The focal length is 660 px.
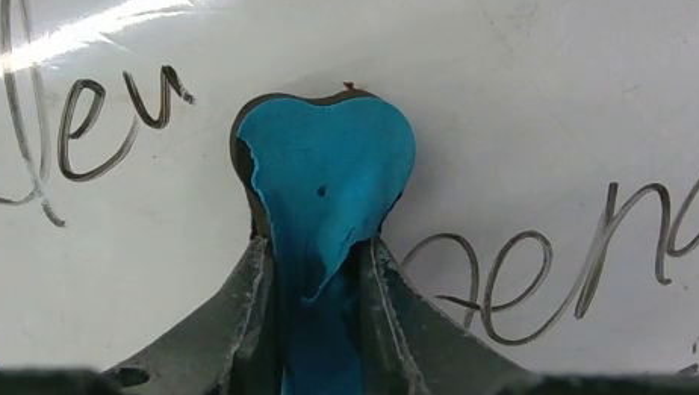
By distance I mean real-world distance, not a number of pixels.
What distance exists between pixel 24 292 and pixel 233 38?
0.269 ft

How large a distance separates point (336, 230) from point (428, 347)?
4.8cm

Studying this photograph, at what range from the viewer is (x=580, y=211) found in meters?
0.166

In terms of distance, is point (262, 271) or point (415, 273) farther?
point (415, 273)

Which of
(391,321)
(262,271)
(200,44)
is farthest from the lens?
(200,44)

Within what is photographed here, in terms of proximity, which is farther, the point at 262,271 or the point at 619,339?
the point at 619,339

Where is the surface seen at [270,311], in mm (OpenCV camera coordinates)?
(-15, 21, 120)

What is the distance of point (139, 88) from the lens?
0.147 metres

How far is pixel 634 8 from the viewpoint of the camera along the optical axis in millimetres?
152

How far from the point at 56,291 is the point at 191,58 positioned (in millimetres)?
68

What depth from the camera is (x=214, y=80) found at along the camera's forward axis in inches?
5.84

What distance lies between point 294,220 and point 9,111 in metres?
0.072

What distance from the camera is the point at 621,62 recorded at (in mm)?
155

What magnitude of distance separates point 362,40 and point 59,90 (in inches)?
2.75

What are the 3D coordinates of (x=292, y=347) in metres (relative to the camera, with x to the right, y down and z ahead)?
(-0.012, 0.030, 0.133)

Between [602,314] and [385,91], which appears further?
[602,314]

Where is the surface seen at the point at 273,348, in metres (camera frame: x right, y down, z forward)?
(-0.015, 0.030, 0.129)

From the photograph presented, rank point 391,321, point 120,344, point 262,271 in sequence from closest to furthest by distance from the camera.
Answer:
point 391,321
point 262,271
point 120,344

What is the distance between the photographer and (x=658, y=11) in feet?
0.500

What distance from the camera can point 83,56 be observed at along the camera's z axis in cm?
14.3

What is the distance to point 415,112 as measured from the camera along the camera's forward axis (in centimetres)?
15.5

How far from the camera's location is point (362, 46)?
14.9 centimetres
